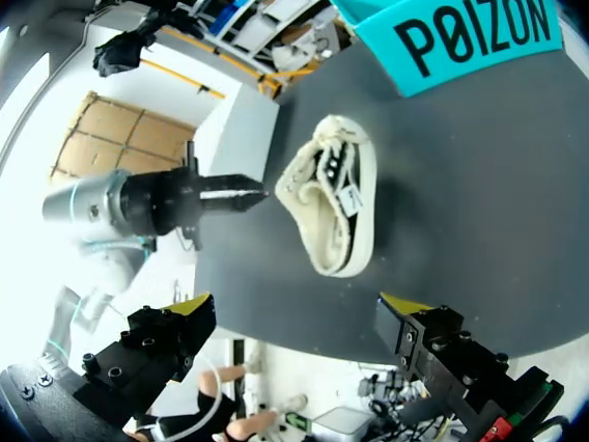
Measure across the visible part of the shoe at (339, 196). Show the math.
True span ≈ 13.1 cm
Edges: (276, 196), (374, 196)
Span in pixels = 374 − 276 = 98 px
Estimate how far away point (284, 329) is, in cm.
36.2
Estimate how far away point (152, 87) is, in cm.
142.1
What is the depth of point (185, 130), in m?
1.528
